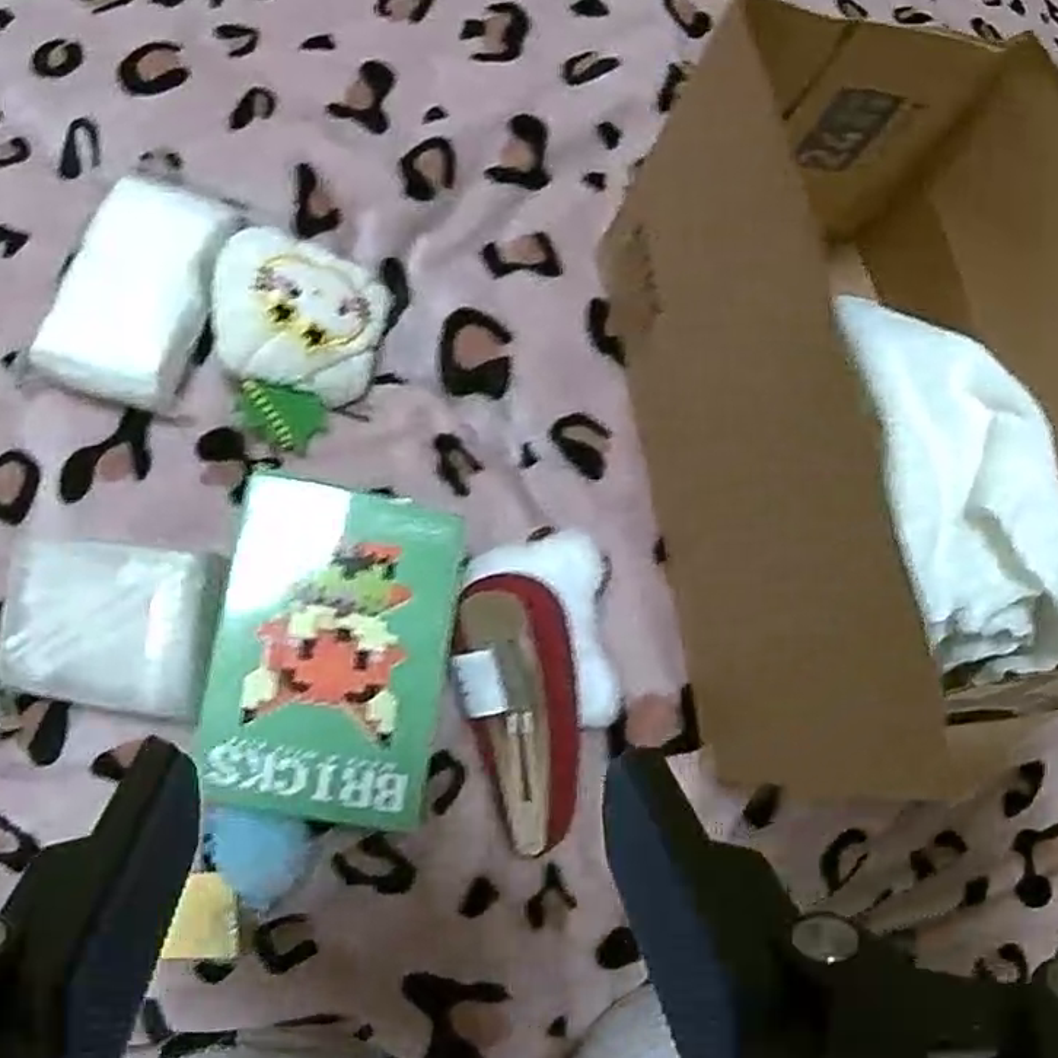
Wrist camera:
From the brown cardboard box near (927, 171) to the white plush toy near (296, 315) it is 27 centimetres.
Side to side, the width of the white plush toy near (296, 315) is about 7 centimetres.
